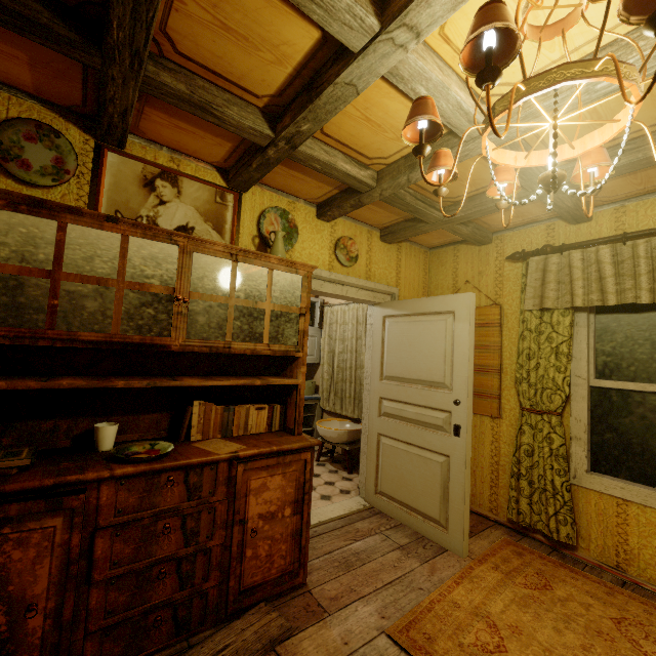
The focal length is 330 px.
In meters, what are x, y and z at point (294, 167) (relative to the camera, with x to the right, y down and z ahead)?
(-0.25, -1.20, 2.45)

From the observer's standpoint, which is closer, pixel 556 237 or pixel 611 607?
pixel 611 607

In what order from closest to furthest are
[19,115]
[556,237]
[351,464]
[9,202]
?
[9,202], [19,115], [556,237], [351,464]

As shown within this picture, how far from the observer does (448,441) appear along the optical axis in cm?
273

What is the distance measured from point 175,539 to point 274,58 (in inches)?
96.1

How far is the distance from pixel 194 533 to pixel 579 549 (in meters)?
2.99

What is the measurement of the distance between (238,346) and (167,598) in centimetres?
136

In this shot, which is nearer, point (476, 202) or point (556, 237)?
point (476, 202)

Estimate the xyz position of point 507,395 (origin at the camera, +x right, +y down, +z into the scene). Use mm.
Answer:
(1761, 657, 3211)

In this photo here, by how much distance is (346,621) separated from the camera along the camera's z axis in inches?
75.9

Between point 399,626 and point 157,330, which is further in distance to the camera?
point 399,626

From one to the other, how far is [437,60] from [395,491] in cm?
322

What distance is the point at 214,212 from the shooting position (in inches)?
97.4

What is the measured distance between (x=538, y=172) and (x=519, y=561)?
2.89m

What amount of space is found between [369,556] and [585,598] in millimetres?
1459

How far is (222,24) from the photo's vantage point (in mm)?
1386

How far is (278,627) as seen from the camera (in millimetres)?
1805

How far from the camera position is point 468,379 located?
8.69 feet

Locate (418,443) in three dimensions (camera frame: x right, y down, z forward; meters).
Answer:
(0.82, 1.04, 2.96)

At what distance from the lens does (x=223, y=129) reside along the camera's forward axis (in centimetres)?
206

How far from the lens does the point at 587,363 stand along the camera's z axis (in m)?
2.75

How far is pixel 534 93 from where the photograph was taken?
3.36 feet

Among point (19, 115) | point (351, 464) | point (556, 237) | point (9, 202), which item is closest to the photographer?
point (9, 202)
